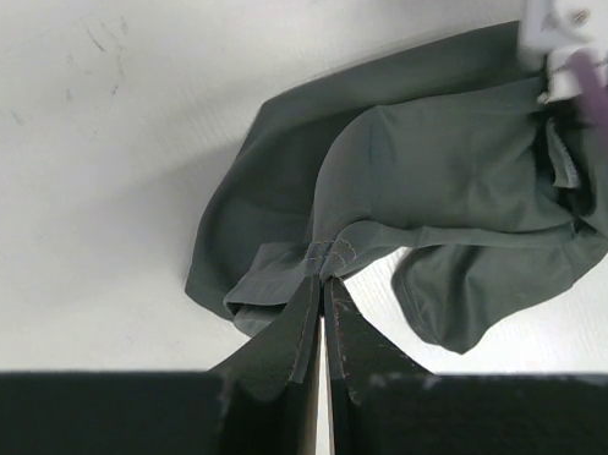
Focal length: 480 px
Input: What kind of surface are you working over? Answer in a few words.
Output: A plain white surface
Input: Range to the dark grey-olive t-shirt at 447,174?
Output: 33.9 centimetres
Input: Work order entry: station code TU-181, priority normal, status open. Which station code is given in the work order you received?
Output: The station code is TU-181.
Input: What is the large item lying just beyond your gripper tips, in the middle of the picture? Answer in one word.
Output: Cloth
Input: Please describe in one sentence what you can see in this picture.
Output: A crumpled dark grey-green piece of fabric lies on a white surface in front of black gripper fingers, with a blurry white and purple object at the upper right.
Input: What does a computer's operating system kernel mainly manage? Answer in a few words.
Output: Hardware resources and running processes
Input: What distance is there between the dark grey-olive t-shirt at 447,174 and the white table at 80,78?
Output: 25.3 centimetres
